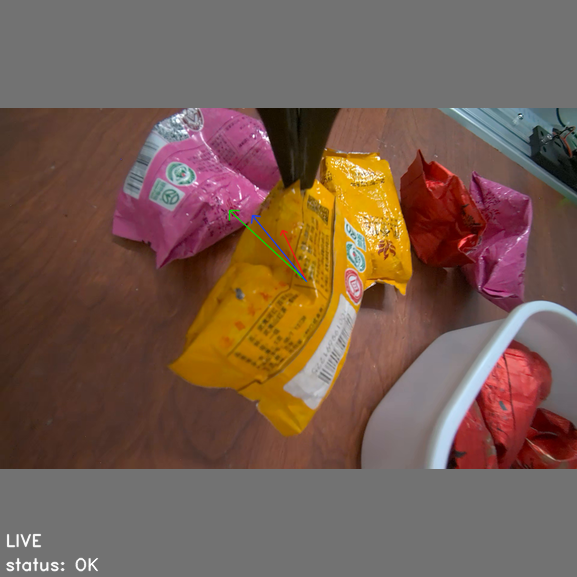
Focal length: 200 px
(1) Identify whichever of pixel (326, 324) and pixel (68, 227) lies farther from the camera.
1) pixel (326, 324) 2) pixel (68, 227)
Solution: 2
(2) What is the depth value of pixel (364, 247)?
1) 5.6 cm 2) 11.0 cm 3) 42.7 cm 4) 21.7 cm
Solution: 2
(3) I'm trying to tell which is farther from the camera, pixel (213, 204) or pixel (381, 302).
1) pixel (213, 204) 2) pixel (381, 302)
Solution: 2
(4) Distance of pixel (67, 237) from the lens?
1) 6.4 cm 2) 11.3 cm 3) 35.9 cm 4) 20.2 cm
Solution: 2
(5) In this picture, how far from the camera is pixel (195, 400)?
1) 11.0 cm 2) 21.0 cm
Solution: 1
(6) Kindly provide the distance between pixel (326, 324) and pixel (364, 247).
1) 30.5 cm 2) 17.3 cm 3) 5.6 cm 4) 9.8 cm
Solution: 3
